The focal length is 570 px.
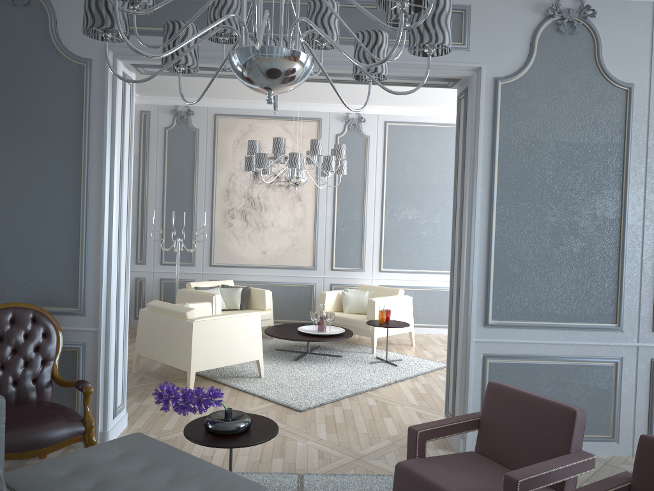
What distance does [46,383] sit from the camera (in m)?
3.00

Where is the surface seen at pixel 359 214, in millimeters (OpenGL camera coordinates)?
(393, 257, -6902)

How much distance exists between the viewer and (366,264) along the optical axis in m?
6.92

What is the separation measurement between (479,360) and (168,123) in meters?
4.93

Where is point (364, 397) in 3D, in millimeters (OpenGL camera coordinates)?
(283, -1229, -4291)

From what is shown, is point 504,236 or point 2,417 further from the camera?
point 504,236

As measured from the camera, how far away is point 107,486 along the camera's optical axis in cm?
198

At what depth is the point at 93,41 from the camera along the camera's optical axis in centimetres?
317

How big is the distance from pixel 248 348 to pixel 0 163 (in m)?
2.29

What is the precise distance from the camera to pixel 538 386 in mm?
3310

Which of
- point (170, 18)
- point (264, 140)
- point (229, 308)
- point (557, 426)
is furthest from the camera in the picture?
point (264, 140)

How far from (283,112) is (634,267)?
4.54 metres

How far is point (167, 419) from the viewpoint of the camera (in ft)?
12.1

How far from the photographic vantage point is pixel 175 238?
6823 mm

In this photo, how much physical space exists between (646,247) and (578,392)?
0.94 metres

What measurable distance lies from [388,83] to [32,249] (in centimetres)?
229

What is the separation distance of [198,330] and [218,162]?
3035 mm

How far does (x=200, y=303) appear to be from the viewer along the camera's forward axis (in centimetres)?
509

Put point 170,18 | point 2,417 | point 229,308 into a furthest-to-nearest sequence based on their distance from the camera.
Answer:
point 229,308 → point 170,18 → point 2,417

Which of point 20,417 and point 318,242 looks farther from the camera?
point 318,242

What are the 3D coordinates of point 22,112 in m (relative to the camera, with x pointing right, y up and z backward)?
(-1.71, 0.69, -3.17)

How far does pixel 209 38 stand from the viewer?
1.95 meters

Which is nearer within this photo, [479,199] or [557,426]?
[557,426]
